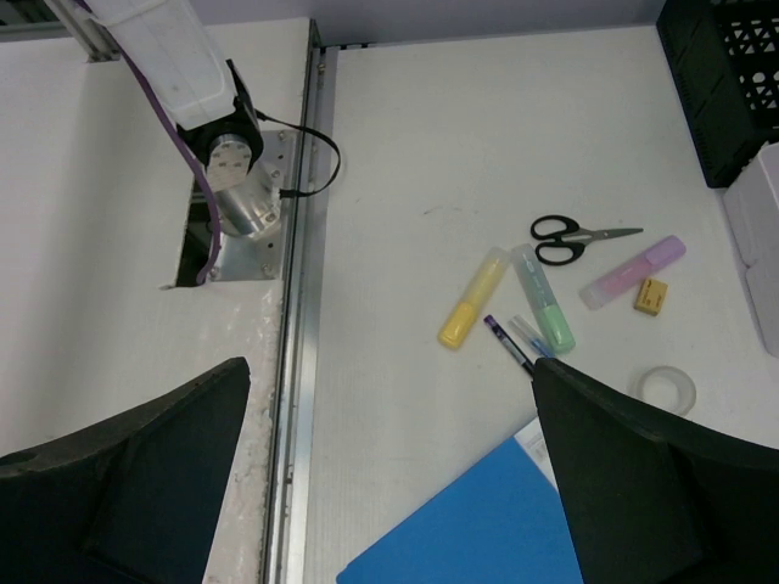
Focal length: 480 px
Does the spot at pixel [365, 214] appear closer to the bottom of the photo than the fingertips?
No.
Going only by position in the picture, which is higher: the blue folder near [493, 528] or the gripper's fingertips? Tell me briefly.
The gripper's fingertips are higher in the picture.
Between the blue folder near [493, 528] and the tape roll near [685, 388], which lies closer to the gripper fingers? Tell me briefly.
Should be the blue folder.
